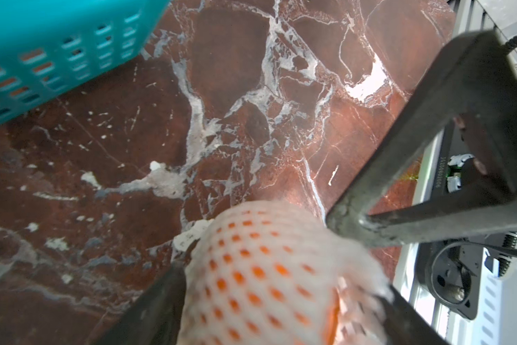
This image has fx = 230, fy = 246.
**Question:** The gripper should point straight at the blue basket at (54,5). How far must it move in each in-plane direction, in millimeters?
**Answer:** 33mm to the left and 89mm up

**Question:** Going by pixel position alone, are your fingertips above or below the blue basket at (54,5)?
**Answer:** below

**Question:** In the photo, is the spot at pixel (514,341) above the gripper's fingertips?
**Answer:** no

